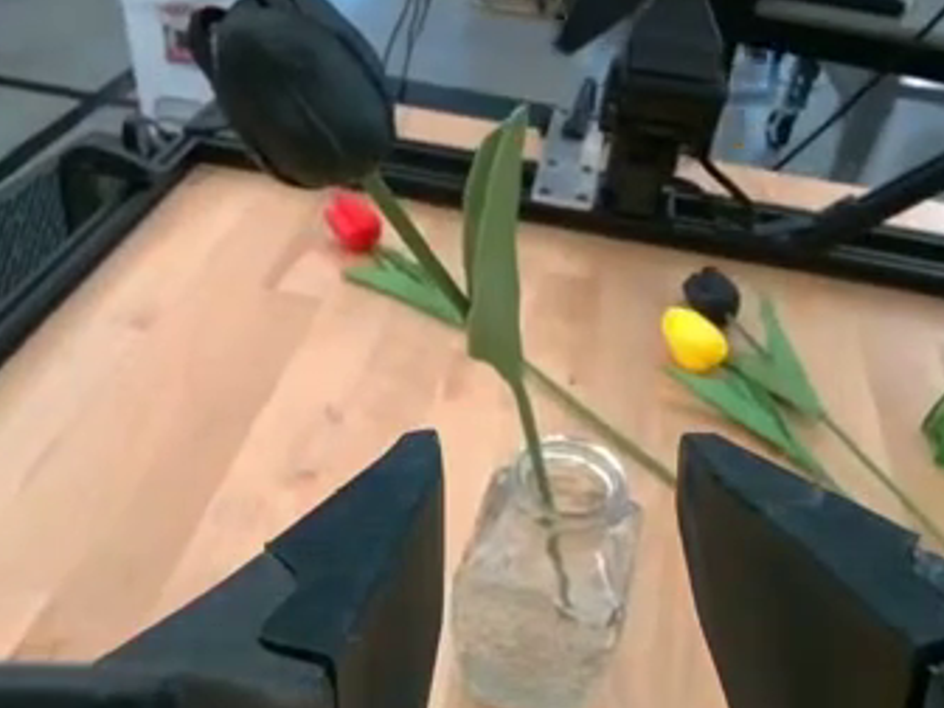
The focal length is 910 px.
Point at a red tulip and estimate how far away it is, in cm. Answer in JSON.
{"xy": [352, 220], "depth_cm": 67.8}
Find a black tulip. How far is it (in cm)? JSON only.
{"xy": [709, 290], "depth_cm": 64.8}
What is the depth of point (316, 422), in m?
0.540
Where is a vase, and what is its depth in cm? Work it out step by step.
Location: (540, 591)
Opposite edges: (466, 549), (624, 602)
Size in pixels = sqrt((624 - 466)^2 + (602 - 549)^2) = 167 px
Physical size ≈ 6.4 cm
Depth = focal length * physical size / size in pixels = 910 * 6.4 / 167 = 34.9 cm
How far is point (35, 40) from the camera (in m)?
3.159
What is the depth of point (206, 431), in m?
0.523
